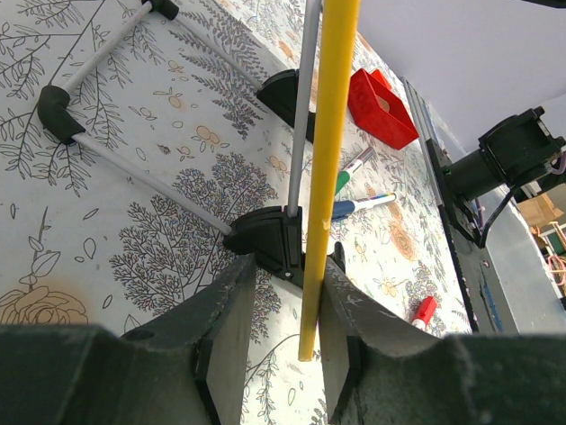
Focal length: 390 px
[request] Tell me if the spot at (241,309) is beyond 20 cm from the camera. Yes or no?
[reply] no
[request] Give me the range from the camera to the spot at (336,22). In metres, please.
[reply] about 0.075 m
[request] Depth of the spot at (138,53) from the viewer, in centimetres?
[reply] about 22.7 cm
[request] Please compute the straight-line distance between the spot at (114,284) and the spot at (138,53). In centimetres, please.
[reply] about 14.5 cm
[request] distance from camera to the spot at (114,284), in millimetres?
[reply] about 148 mm
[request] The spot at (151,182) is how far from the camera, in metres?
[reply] about 0.186 m
